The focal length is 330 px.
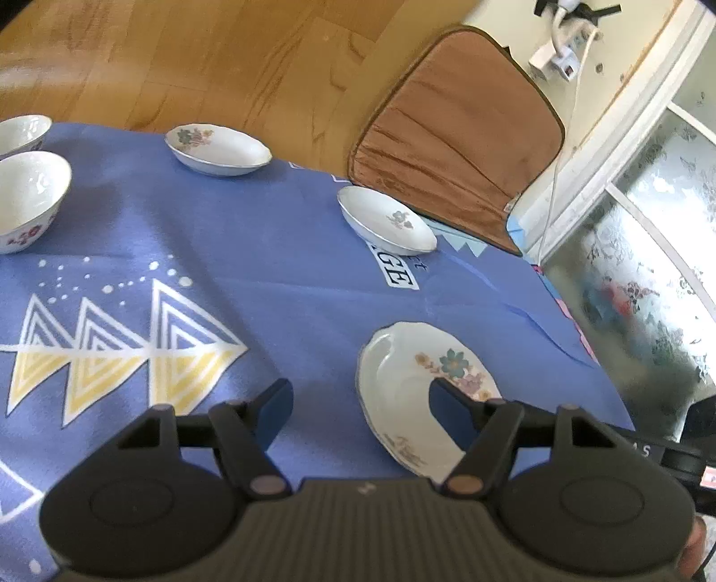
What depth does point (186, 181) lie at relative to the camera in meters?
0.25

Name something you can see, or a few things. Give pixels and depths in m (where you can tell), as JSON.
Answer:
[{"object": "blue tablecloth", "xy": [278, 278], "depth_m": 0.227}, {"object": "frosted glass door", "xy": [636, 287]}, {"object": "brown cushion", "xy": [457, 134], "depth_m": 0.465}, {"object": "white scalloped plate", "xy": [403, 381]}]

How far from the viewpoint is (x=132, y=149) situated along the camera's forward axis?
9.37 inches

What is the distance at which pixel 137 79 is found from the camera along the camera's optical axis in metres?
0.26

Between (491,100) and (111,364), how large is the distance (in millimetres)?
561

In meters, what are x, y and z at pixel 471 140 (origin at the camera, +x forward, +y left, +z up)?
(0.478, -0.172, 0.272)

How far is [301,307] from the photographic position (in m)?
0.22

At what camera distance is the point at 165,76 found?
279 millimetres

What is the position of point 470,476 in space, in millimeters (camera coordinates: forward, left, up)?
(62, -22, -36)

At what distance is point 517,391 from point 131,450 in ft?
0.95

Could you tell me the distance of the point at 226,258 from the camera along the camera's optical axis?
214 mm

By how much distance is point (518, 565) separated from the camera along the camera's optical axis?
3.6 cm

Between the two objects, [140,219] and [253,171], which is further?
[253,171]

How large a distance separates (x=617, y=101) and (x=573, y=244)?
361 mm

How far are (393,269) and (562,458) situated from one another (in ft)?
0.84

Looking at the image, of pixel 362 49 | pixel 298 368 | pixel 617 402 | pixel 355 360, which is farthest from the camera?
pixel 617 402

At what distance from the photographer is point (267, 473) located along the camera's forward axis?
63 millimetres

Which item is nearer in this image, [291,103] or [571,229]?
[291,103]
